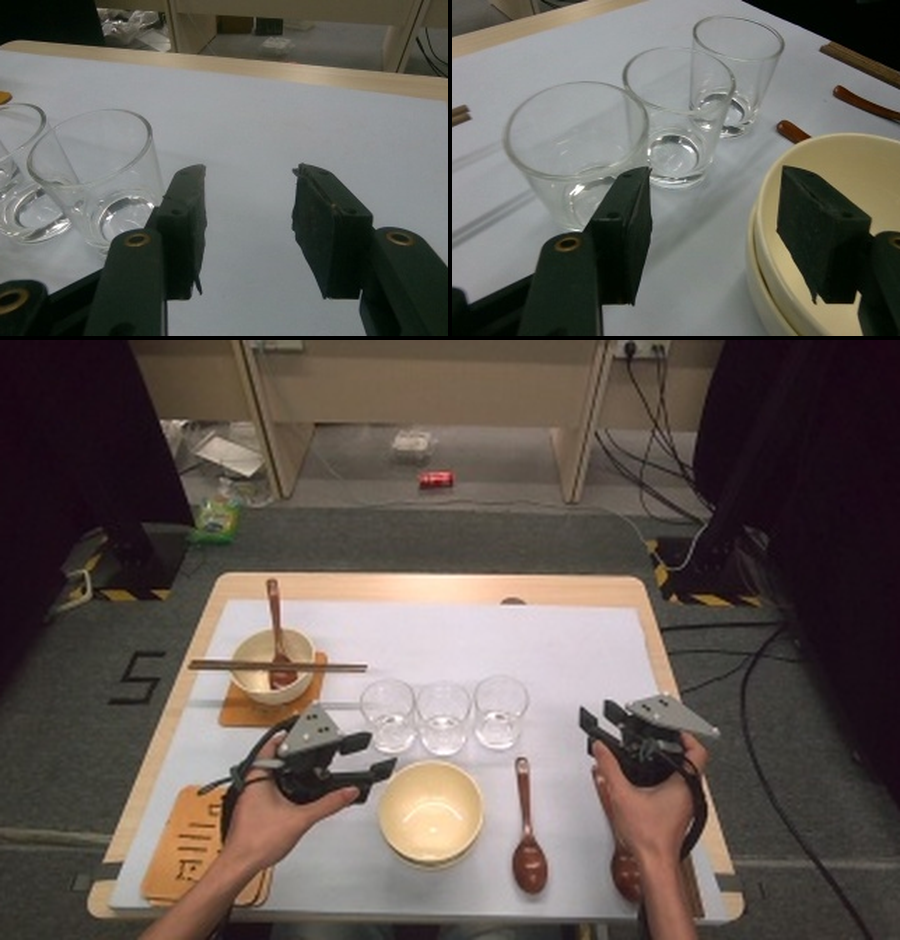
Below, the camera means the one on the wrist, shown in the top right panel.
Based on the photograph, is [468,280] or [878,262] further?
[468,280]

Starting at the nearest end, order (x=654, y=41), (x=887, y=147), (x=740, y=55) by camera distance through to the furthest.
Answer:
(x=887, y=147)
(x=740, y=55)
(x=654, y=41)

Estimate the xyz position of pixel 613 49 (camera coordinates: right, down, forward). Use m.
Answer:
(-0.075, -0.144, 0.372)

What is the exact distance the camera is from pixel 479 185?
237 mm

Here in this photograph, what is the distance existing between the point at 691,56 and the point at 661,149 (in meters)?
0.076

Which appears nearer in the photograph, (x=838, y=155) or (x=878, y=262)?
(x=878, y=262)

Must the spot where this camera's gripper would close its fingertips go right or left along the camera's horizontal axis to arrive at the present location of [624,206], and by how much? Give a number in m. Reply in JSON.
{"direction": "left", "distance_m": 0.028}

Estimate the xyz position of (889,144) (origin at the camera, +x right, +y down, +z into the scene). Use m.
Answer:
(0.119, -0.013, 0.162)

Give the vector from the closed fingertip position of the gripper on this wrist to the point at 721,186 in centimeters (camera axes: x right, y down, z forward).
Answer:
(2.2, 0.8, 13.5)

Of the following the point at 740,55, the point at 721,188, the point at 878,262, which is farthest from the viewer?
the point at 740,55

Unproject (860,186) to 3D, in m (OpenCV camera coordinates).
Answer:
(0.113, 0.012, 0.179)

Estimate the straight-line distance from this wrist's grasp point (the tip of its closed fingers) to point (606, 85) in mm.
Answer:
109

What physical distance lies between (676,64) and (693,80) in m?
0.018

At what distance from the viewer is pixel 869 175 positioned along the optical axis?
0.572 feet

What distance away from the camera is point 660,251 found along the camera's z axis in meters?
0.210

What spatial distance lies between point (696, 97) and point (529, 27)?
0.322 m

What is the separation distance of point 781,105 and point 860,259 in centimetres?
27.8

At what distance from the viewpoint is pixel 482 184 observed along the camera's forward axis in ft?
0.781

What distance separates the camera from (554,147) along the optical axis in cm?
20.1

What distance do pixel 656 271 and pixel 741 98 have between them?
0.488 feet

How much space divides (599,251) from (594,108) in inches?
5.61

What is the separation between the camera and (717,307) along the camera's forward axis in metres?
0.188

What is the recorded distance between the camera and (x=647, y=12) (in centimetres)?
44.0

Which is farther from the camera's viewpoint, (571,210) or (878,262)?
(571,210)

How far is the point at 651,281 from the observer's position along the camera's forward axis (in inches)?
7.73

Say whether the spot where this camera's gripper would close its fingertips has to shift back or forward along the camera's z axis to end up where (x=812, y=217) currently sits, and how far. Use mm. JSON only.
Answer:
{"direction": "back", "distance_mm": 34}

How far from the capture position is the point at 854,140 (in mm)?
165
